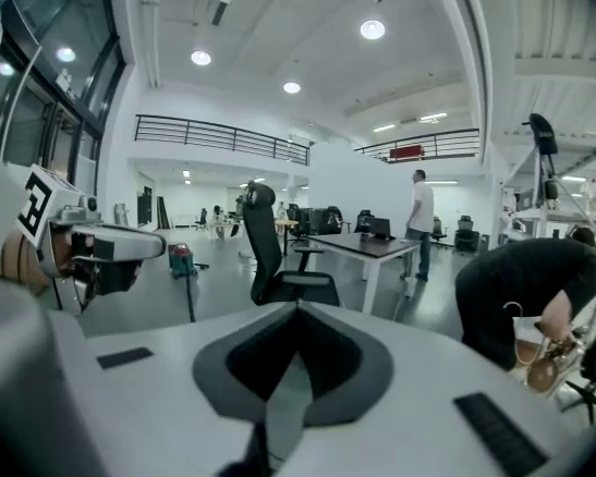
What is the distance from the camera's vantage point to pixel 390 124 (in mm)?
6730

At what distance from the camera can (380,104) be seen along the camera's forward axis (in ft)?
17.77

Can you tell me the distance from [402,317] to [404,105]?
8.49 meters

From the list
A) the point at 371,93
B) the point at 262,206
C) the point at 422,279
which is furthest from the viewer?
the point at 371,93

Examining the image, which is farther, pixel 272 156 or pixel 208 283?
pixel 272 156

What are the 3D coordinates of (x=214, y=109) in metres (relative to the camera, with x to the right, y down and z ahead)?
(-2.780, -4.163, 4.091)

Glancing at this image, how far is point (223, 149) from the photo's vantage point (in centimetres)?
451.8

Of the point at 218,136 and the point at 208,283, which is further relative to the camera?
the point at 218,136

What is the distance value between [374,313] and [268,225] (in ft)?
4.71

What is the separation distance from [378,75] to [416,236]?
6221 millimetres

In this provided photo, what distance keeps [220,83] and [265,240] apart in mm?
6417

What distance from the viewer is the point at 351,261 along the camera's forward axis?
11.048ft

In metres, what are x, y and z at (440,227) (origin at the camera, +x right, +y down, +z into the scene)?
(4.992, -0.289, 4.704)

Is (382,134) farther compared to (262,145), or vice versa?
(382,134)

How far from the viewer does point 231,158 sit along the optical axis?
470.4 centimetres

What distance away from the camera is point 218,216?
5.43m

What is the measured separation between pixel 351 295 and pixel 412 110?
8.70 m

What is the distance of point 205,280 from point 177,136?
4.42m

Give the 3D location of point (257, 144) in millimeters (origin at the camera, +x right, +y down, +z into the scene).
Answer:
(-1430, -3293, 5139)

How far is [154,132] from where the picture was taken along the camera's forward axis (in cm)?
327.5

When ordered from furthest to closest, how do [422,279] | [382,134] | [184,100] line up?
[382,134], [184,100], [422,279]

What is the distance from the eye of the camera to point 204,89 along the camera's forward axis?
3717 millimetres

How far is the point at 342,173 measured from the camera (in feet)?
16.25
